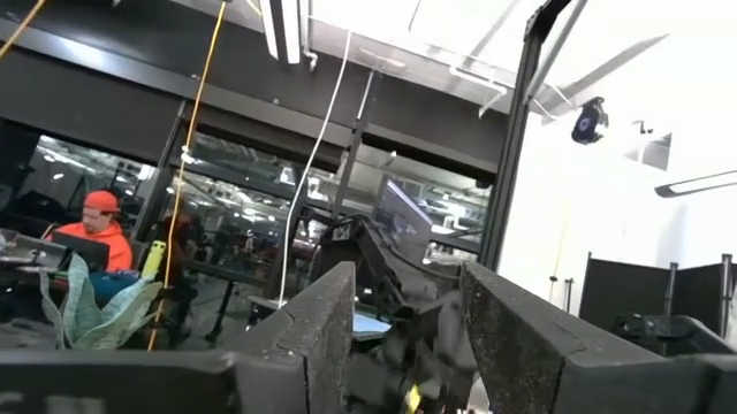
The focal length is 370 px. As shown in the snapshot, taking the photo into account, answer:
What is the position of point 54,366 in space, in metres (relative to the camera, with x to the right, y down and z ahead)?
(-0.030, 0.015, 0.035)

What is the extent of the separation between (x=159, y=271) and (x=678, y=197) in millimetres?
4028

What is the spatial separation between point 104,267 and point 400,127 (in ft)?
8.915

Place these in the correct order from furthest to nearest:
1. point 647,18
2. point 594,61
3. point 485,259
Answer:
point 594,61 > point 647,18 > point 485,259

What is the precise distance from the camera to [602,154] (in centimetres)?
368.1

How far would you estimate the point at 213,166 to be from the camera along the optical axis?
3481 mm

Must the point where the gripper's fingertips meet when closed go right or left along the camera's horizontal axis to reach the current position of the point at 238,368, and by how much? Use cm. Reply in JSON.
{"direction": "left", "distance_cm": 2.3}

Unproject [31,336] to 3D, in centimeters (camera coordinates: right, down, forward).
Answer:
(-226.8, 83.9, 246.2)

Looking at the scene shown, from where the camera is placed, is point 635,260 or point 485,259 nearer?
point 485,259

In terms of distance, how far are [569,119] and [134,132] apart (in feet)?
13.288

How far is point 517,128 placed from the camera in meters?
0.898

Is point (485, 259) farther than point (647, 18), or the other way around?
point (647, 18)

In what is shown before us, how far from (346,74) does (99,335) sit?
11.679 feet

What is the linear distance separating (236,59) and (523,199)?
3.029 metres

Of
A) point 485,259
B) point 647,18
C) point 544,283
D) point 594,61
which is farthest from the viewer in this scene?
point 544,283

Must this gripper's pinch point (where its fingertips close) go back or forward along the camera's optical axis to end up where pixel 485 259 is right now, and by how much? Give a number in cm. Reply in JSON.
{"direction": "forward", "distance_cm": 71.7}

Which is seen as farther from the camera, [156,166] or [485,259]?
[156,166]

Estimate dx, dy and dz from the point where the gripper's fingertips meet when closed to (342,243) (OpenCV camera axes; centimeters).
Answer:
(-6.2, 3.8, 55.0)

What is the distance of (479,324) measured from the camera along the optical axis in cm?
9.0

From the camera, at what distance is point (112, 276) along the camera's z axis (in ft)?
6.474

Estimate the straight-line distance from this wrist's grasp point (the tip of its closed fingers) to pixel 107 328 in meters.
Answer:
0.575

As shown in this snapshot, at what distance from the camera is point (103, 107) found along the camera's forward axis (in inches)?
126.36

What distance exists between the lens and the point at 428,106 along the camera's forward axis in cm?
384.4

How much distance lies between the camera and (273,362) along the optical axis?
0.153ft

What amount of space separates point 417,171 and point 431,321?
139.41 inches

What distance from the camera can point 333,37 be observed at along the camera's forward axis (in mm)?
3452

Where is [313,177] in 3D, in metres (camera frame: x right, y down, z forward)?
(-0.568, -0.323, 3.656)
